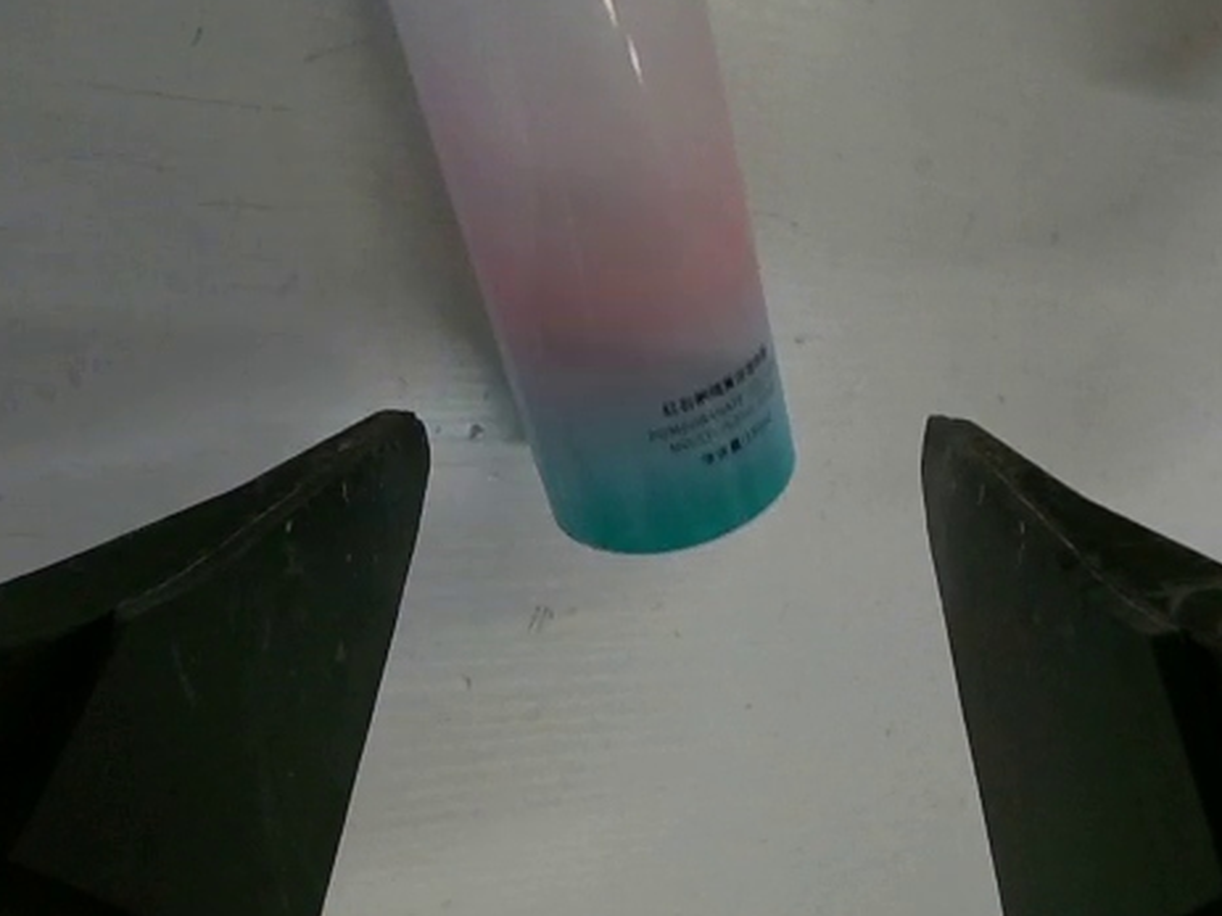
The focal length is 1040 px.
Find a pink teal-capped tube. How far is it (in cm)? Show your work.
Pixel: (621, 207)
Endpoints: (430, 135), (717, 63)
Size in the image = sqrt((717 - 430)**2 + (135 - 63)**2) = 296 px
True size ~ 4.3 cm
Depth = focal length * true size / size in the image = 1040 * 4.3 / 296 = 15.1 cm
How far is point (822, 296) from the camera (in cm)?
21.4
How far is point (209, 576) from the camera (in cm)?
8.8
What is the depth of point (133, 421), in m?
0.171
